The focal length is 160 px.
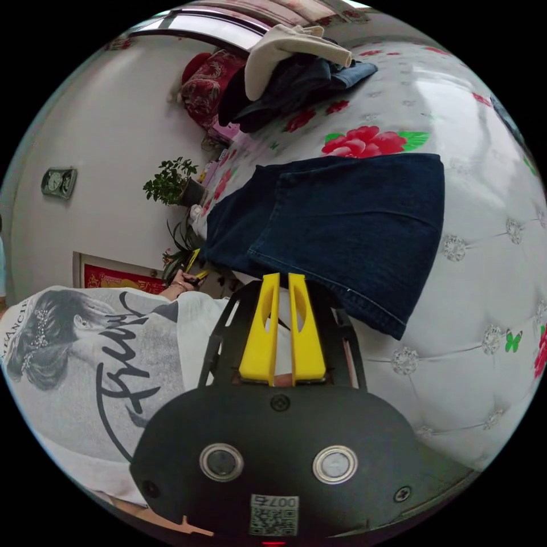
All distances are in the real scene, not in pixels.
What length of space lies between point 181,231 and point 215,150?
82.3 cm

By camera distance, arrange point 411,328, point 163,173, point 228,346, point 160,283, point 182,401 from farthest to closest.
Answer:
point 160,283, point 163,173, point 411,328, point 228,346, point 182,401

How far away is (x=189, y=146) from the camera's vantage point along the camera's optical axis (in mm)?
1078

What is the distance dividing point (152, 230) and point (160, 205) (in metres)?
0.239

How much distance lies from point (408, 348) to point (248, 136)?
1146 mm

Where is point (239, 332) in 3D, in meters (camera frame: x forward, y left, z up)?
(0.077, 0.018, -0.026)

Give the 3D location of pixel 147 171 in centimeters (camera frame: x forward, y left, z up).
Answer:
(99.1, 116.5, 99.4)

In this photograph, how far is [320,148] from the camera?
0.295 metres

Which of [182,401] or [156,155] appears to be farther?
[156,155]

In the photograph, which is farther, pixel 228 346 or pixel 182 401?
pixel 228 346

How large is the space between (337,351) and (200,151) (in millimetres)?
1819

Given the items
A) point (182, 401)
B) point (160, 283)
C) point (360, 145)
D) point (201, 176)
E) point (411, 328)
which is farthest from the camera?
point (160, 283)

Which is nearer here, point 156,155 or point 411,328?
point 411,328

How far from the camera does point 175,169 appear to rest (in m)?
0.880

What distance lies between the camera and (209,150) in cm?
116.1

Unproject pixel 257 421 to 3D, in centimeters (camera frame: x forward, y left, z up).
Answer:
(3.9, 0.6, -4.4)

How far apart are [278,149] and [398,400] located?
65.5 cm

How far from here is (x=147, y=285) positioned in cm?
153.4

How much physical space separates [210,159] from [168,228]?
0.766 meters

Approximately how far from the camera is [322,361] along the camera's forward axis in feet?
0.205

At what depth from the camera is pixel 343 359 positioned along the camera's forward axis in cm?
6.3

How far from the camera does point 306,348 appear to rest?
6.8 centimetres

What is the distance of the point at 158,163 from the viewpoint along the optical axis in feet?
3.319
